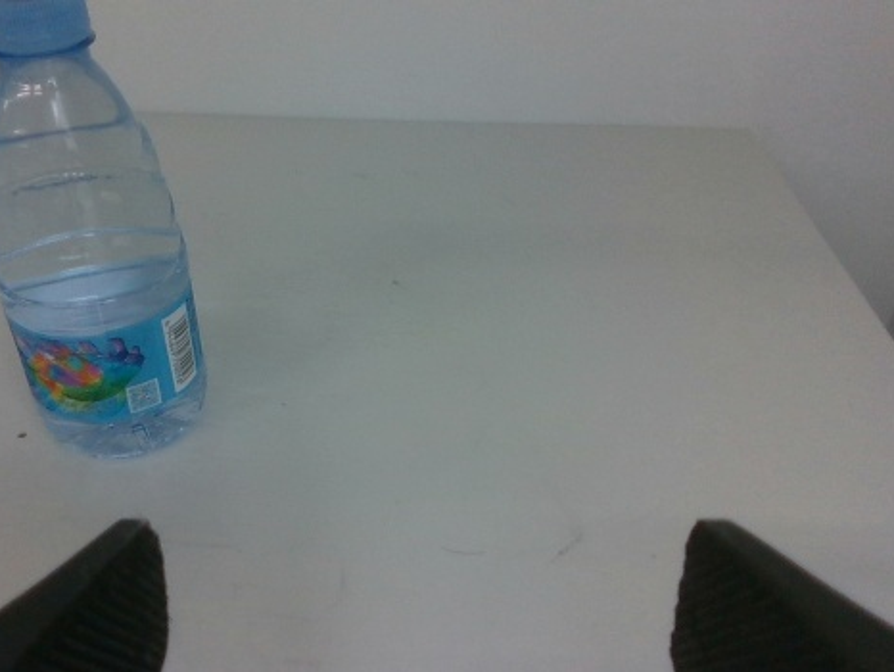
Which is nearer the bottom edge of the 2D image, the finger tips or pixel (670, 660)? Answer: pixel (670, 660)
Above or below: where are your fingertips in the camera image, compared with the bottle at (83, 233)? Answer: below
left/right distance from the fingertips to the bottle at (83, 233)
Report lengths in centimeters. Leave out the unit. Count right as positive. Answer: -10.3
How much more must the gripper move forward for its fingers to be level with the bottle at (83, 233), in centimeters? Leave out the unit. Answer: 17.7
